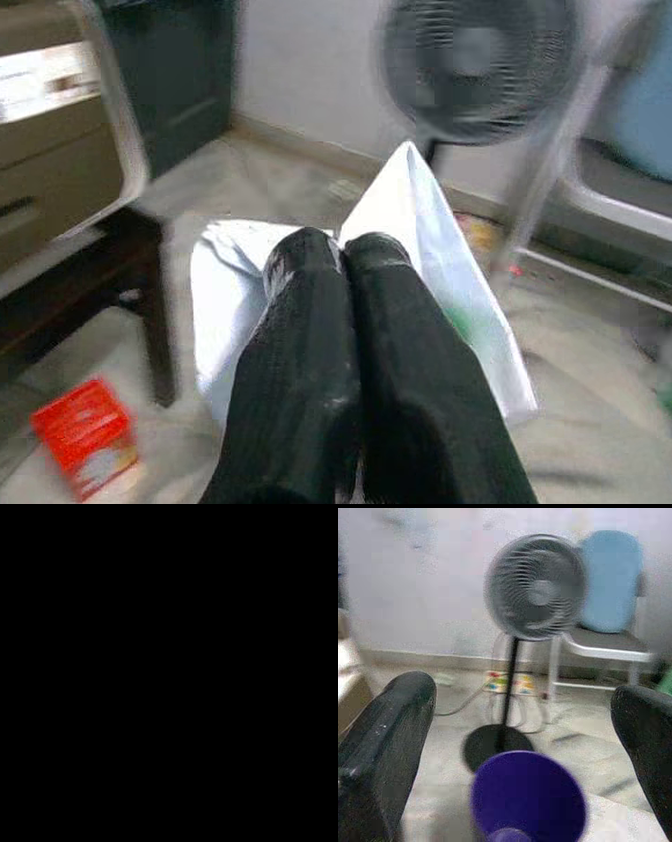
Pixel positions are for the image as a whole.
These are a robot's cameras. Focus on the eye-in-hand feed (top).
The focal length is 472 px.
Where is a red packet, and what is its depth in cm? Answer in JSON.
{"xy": [86, 436], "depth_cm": 71.1}
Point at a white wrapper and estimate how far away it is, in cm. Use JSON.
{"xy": [432, 235], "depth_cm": 12.2}
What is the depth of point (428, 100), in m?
0.655
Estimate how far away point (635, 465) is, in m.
0.886
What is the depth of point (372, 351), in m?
0.065
